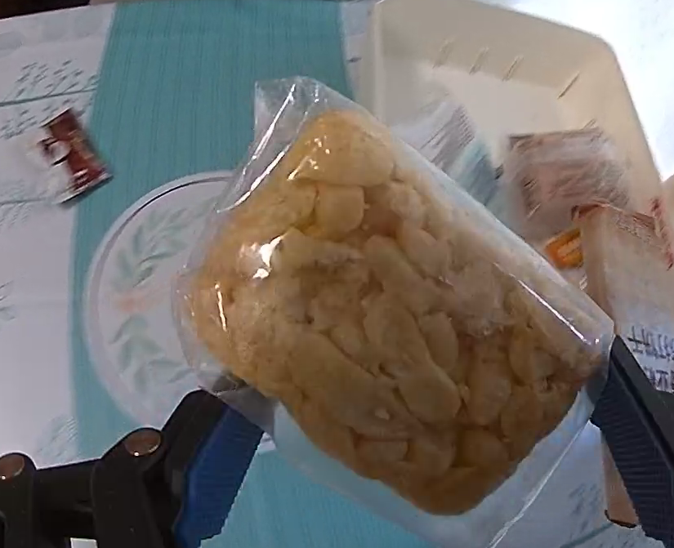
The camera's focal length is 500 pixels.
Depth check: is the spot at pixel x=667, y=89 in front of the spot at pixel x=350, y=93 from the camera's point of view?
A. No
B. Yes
B. Yes
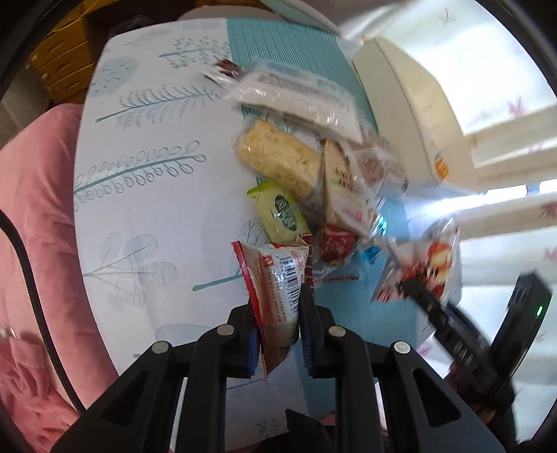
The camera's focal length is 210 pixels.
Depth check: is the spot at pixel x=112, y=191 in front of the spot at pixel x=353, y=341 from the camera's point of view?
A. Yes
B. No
B. No
